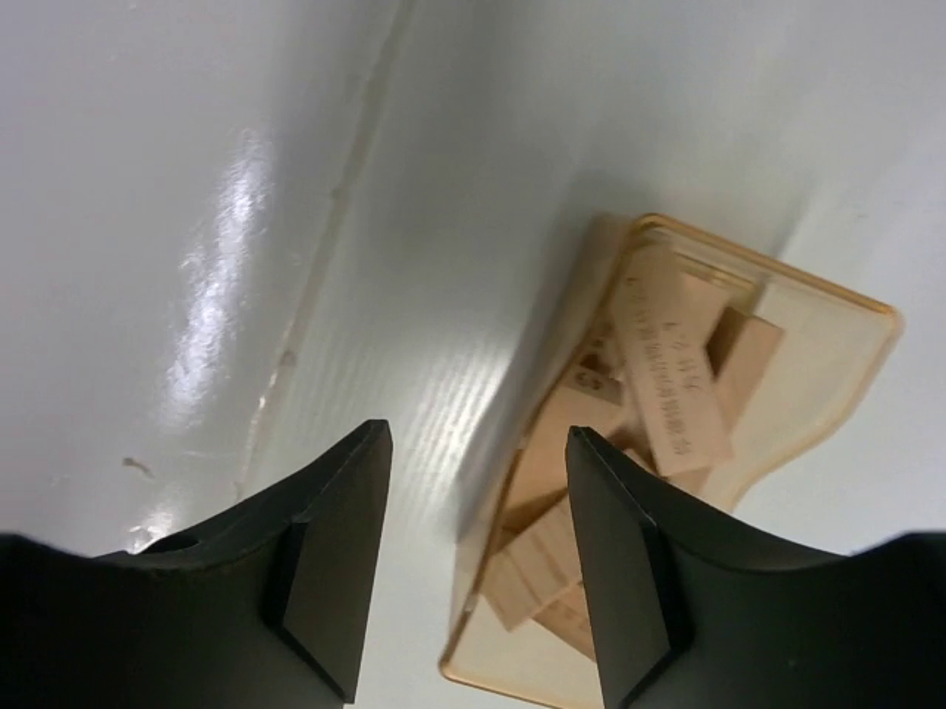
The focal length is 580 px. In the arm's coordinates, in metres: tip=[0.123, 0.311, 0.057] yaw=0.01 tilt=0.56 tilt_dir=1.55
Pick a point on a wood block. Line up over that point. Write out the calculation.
Wood block: at (668, 372)
Where the gripper would land: (470, 361)
Error right in the picture ≈ 0.065 m
Error up in the picture ≈ 0.005 m
Picture right, in the arm's axes = (cos(yaw), sin(yaw)) = (cos(0.01), sin(0.01)) = (1.000, 0.010)
Picture up, in the arm's axes = (-sin(yaw), cos(yaw)) = (-0.010, 1.000)
Move = error right * picture right + error up * picture up = 0.065 * (1.000, 0.010) + 0.005 * (-0.010, 1.000) = (0.065, 0.006) m
New position = tip + move = (0.123, 0.311) + (0.065, 0.006) = (0.188, 0.317) m
Distance to move = sqrt(0.065^2 + 0.006^2) = 0.065 m
Lined up before moving (within 0.02 m)? 0.065 >= 0.02, so no
